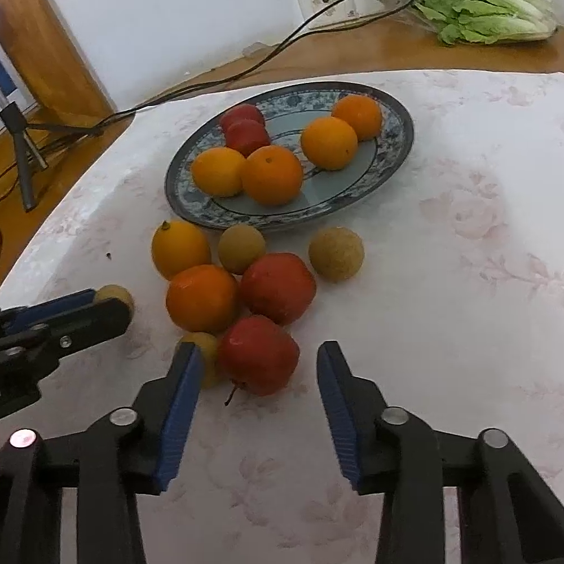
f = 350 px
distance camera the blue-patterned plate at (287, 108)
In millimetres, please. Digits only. 275
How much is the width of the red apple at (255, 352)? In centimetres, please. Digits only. 3.0
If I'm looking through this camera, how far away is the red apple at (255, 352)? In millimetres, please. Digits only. 125
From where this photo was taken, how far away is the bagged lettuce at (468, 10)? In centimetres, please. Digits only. 28.1
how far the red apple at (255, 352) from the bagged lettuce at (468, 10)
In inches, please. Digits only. 17.7
